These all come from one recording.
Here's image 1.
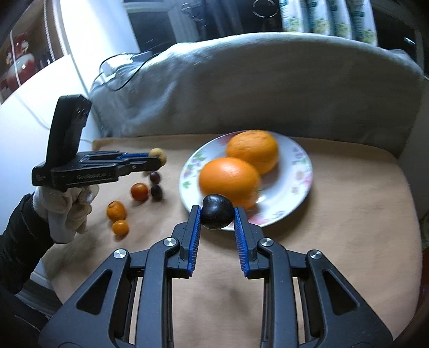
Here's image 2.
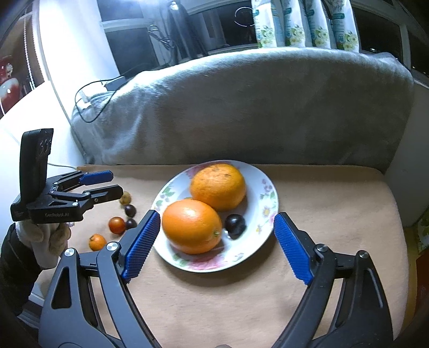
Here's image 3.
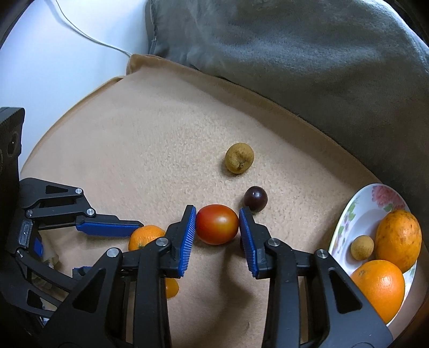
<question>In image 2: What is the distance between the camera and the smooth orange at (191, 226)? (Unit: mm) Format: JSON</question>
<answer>{"answer_mm": 157}</answer>
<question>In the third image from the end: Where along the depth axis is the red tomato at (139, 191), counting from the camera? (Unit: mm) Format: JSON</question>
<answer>{"answer_mm": 250}</answer>
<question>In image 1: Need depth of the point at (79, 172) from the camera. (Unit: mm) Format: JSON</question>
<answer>{"answer_mm": 125}</answer>
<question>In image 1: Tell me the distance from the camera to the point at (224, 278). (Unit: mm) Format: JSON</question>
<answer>{"answer_mm": 147}</answer>
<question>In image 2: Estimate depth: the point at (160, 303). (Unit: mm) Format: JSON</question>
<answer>{"answer_mm": 146}</answer>
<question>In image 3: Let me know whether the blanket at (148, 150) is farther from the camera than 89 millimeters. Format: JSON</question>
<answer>{"answer": true}</answer>
